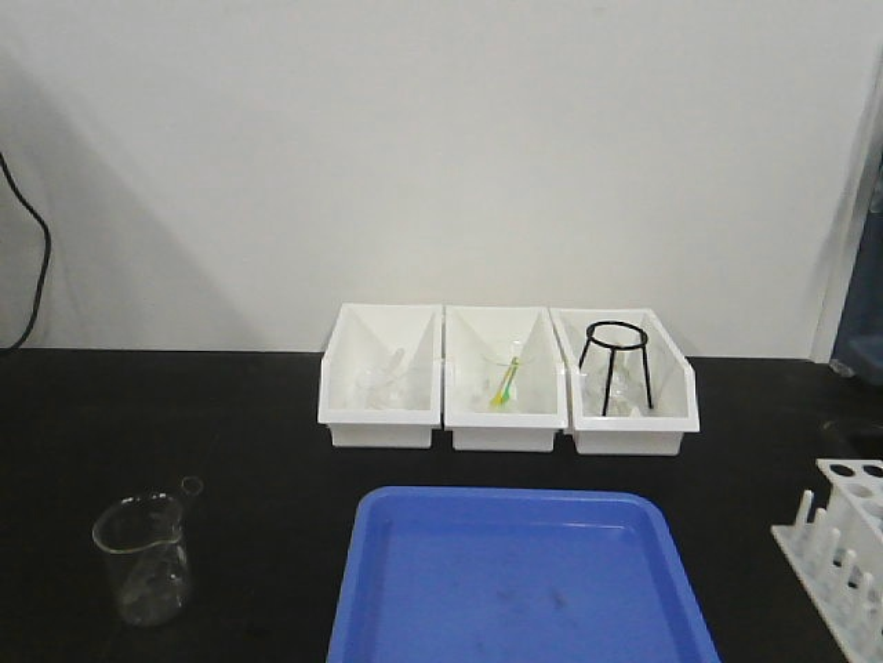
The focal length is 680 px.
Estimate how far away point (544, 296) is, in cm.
110.5
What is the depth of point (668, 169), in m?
1.03
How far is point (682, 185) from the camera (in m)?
1.04
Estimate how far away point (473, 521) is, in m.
0.77
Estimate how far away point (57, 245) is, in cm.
108.4
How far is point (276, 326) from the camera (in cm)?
113.7
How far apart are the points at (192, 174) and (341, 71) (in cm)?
28.2
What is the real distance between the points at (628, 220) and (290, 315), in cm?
56.6
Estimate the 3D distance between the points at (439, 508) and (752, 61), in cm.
75.9
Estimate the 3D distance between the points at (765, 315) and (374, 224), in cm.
65.8
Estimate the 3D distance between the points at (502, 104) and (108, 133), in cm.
59.1
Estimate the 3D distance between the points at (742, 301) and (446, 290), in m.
0.49
